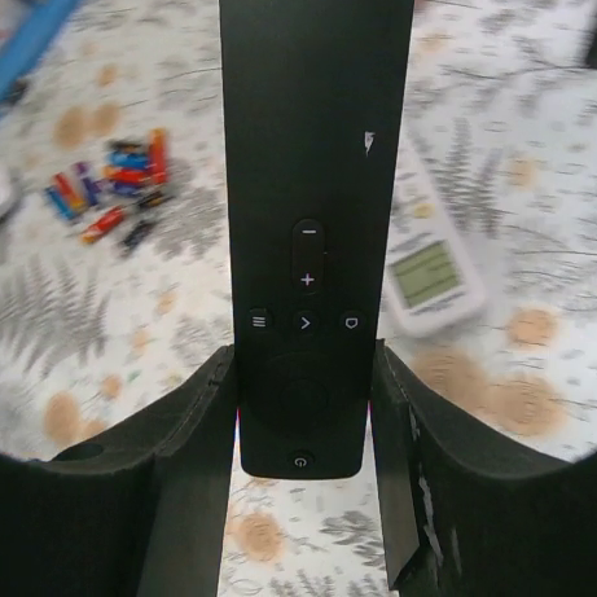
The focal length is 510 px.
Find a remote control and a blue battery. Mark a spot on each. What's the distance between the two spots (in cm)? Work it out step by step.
Remote control: at (315, 45), depth ≈ 10.1 cm
Blue battery: at (53, 194), depth ≈ 41.4 cm
Offset in the image plane ≈ 21.4 cm
Depth offset = 41.4 - 10.1 = 31.3 cm
Straight-line distance = sqrt(offset in the image plane^2 + depth offset^2) = sqrt(21.4^2 + 31.3^2) = 37.9 cm
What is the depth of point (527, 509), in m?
0.045
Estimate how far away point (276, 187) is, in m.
0.114
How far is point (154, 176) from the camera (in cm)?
36.5
